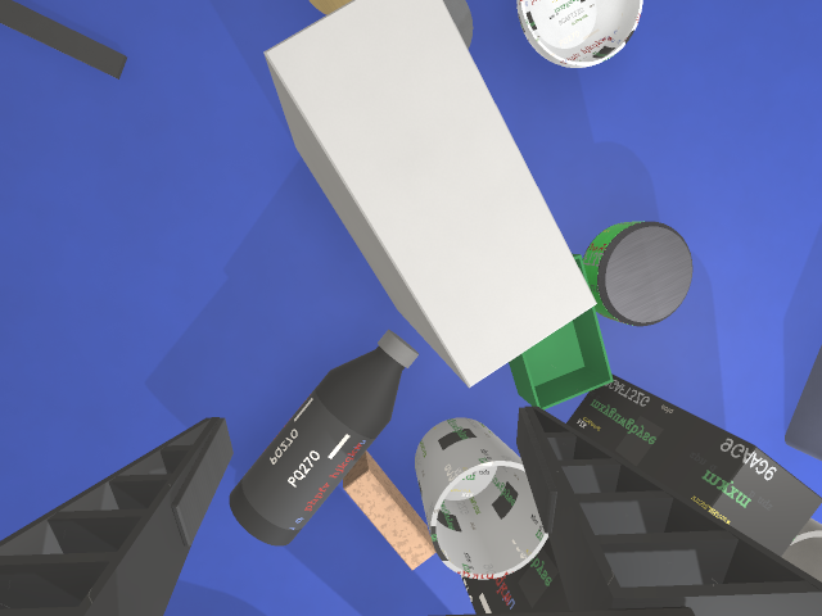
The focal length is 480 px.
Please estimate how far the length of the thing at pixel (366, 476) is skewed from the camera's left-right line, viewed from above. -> approximately 55 degrees
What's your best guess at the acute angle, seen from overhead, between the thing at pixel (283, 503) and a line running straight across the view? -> approximately 50 degrees
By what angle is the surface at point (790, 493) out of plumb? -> approximately 90 degrees
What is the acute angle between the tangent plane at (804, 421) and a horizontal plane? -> approximately 90 degrees
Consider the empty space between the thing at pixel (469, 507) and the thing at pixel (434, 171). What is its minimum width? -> approximately 9.9 cm
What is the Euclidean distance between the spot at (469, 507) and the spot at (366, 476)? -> approximately 10.1 cm
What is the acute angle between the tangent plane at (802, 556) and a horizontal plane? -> approximately 89 degrees
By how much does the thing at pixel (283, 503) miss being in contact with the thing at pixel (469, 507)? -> approximately 4.3 cm
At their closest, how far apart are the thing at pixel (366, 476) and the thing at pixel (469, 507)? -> approximately 1.6 cm
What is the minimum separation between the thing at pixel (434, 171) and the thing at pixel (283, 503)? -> approximately 1.5 cm
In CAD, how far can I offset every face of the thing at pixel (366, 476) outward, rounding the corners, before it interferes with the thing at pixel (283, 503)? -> approximately 0.4 cm
